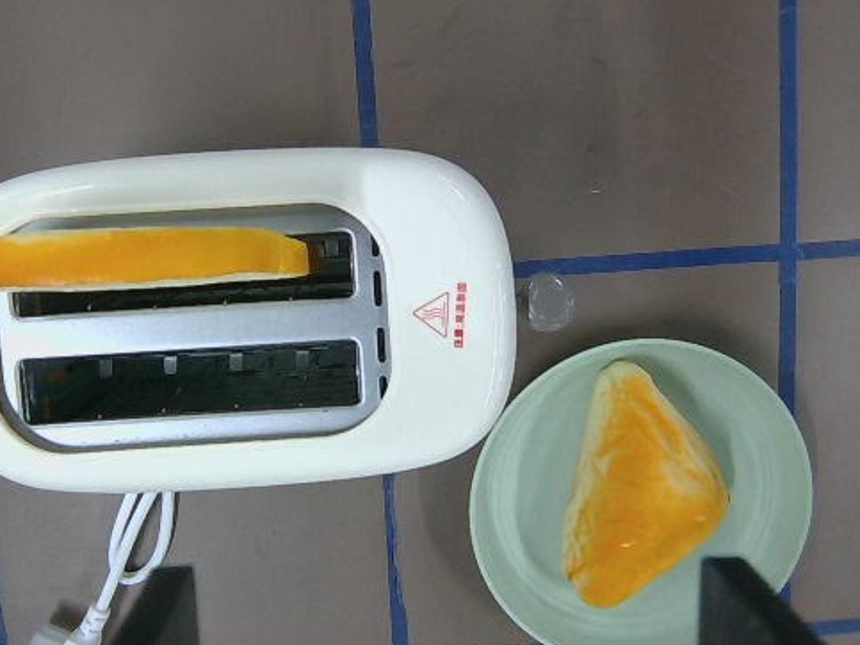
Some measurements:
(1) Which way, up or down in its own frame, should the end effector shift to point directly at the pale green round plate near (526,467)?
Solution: down
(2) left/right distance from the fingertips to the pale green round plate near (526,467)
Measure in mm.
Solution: 73 right
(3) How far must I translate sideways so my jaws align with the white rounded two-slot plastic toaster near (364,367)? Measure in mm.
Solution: 19 left
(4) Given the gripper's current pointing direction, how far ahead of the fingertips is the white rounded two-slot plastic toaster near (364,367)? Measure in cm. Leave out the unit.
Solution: 15.9
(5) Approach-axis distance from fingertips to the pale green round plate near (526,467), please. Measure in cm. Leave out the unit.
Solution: 32.3
